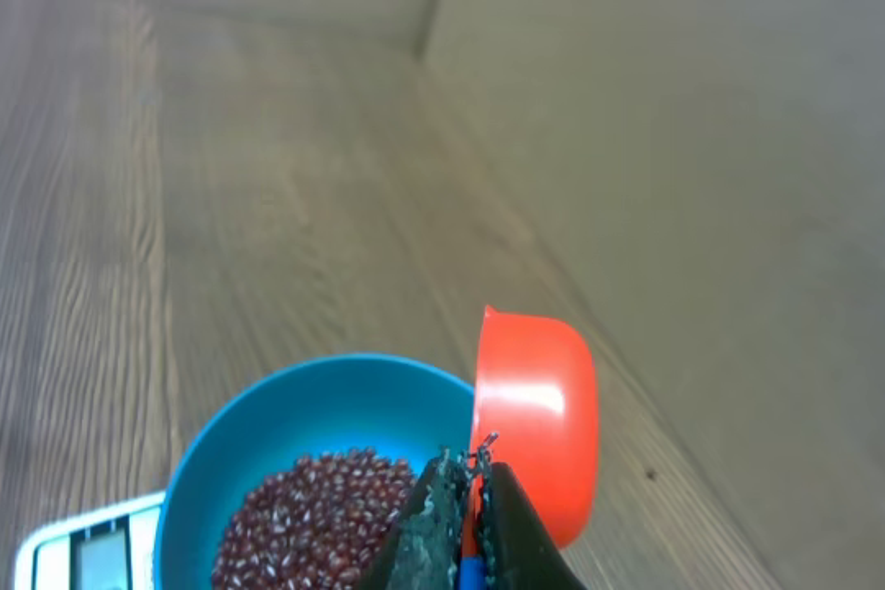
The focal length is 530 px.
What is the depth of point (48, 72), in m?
0.542
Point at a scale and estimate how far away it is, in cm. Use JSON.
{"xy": [87, 551], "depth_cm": 25.6}
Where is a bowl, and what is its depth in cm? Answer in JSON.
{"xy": [343, 402], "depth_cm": 29.6}
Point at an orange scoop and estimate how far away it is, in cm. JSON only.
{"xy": [525, 415], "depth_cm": 11.3}
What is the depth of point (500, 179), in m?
0.686
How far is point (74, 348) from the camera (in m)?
0.344
